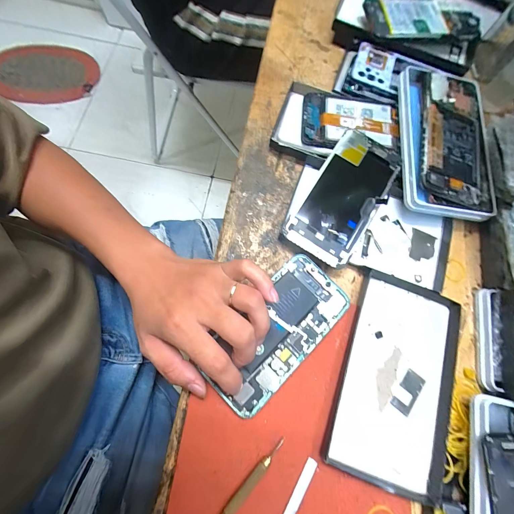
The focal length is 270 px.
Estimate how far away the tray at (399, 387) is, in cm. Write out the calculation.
Edge pixels: (426, 288), (377, 486)
Real span: about 19.1 cm
Apparent span = sqrt((426 - 377)^2 + (486 - 288)^2) = 204 px
Distance from the camera = focal length * real span / apparent span = 270 * 19.1 / 204 = 25.3 cm
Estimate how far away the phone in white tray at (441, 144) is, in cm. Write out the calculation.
Edge pixels: (439, 71), (451, 218)
Real span: about 16.3 cm
Apparent span = sqrt((451 - 439)^2 + (218 - 71)^2) = 147 px
Distance from the camera = focal length * real span / apparent span = 270 * 16.3 / 147 = 29.9 cm
